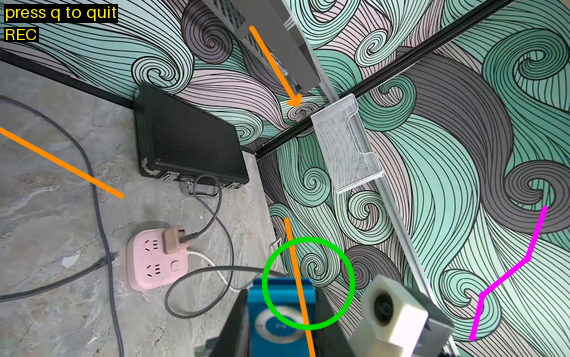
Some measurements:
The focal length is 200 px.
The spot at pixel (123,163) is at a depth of 41.5 centimeters.
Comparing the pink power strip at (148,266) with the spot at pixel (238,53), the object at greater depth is the spot at pixel (238,53).
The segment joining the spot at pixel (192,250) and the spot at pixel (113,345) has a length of 19.0 centimeters.
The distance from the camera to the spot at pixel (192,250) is 46.6 centimeters.
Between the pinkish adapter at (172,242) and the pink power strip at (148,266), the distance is 5.2 centimeters.
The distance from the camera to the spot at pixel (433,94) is 60.5 centimeters.
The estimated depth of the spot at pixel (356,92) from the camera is 70.3 centimeters.
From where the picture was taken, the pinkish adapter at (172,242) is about 36.7 centimeters away.
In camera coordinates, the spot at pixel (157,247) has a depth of 37.8 centimeters.
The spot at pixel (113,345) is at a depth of 30.3 centimeters.
